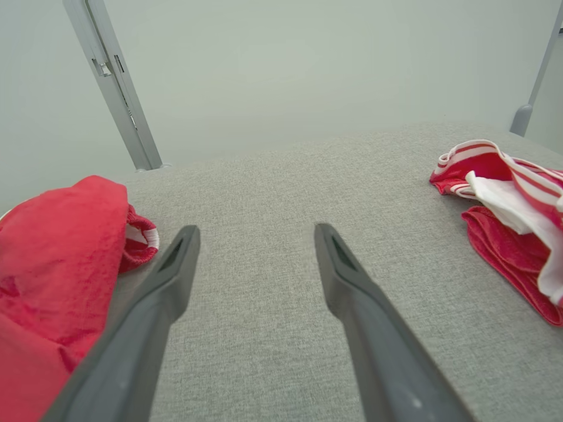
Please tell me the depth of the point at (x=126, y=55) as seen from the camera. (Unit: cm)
Roughly 56.6 centimetres from the viewpoint.
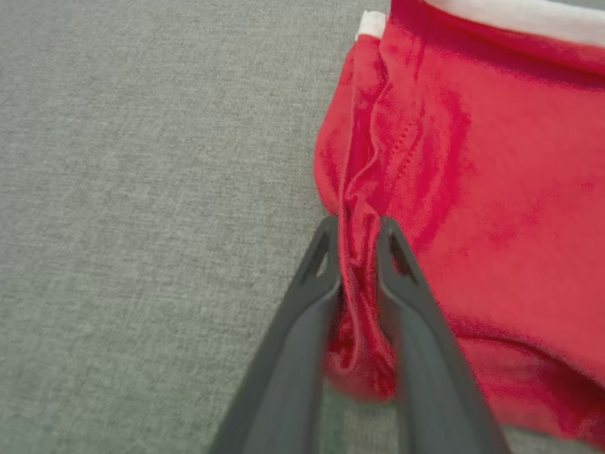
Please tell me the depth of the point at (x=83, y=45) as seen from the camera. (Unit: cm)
Roughly 19.6 centimetres from the viewpoint.
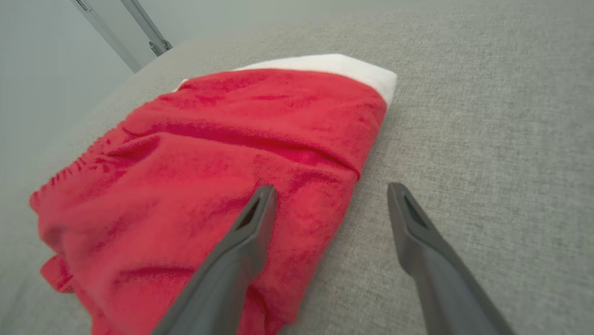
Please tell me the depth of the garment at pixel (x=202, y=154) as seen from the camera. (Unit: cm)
Roughly 12.3 centimetres from the viewpoint.
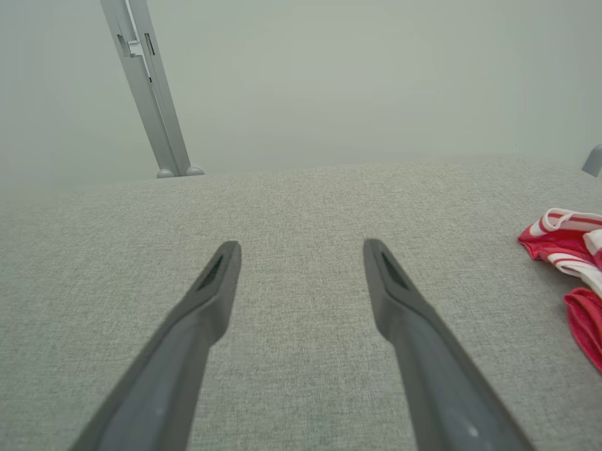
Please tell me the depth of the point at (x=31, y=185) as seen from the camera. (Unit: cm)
Roughly 69.4 centimetres from the viewpoint.
